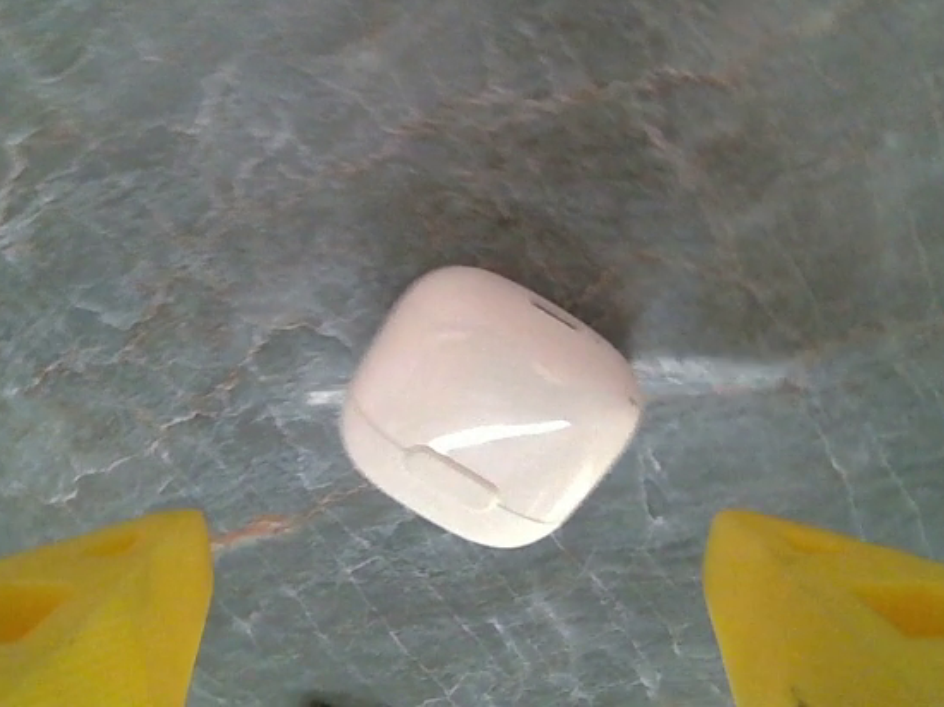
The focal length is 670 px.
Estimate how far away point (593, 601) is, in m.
0.144
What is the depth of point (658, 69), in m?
0.099
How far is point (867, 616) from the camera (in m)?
0.063
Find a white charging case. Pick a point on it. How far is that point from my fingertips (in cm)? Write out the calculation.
Where the fingertips would meet: at (457, 541), depth ≈ 9.3 cm
White charging case: at (491, 407), depth ≈ 10.6 cm
Ahead = object depth - fingertip depth = 10.6 - 9.3 = 1.3 cm
Right of the fingertips ≈ 0.5 cm
Down from the fingertips ≈ -1.7 cm
Straight-line distance = sqrt(ahead^2 + right^2 + down^2) = sqrt(1.3^2 + 0.5^2 + (-1.7)^2) = 2.2 cm
